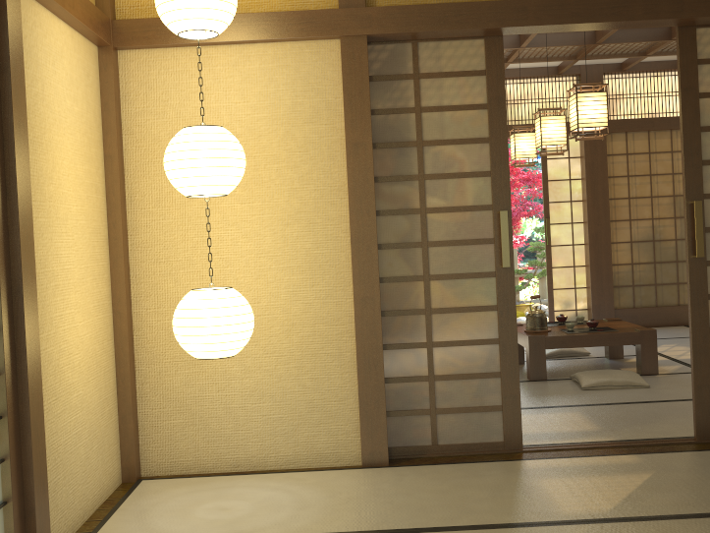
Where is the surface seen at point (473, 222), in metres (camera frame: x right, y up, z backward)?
(0.64, 0.24, -4.68)

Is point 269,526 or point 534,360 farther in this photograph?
point 534,360

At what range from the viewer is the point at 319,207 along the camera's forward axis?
454cm

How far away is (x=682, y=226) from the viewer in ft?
32.5

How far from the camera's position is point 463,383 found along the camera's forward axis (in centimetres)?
471

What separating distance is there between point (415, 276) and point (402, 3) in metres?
1.44

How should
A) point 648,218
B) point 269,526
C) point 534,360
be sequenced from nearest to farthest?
point 269,526
point 534,360
point 648,218

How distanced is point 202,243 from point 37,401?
59.0 inches

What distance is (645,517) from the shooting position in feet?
11.6

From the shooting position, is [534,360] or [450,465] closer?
[450,465]

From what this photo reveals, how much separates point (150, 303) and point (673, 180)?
23.6ft

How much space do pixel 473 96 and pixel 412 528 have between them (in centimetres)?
230

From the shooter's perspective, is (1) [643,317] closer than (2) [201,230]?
No

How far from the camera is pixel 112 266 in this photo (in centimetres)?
445

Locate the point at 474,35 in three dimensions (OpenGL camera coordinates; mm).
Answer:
(637, 1224, -4607)

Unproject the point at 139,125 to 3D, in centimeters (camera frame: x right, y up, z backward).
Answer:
(-112, 73, -453)

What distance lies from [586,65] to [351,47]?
601 centimetres

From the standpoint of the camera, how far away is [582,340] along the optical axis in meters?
6.78

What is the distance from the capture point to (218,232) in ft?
14.9

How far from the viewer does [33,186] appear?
3.44 meters

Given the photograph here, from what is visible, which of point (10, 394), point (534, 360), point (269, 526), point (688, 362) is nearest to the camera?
point (10, 394)

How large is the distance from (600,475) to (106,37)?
322 centimetres

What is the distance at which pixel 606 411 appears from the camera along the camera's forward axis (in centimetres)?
555
